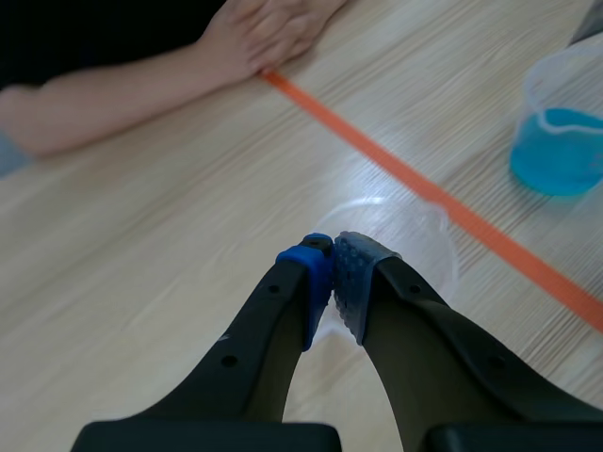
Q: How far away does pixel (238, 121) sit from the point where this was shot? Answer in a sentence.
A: Its depth is about 454mm.
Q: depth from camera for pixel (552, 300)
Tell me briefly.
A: Depth: 274mm.
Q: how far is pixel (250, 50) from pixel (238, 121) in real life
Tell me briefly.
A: About 90mm, straight-line.
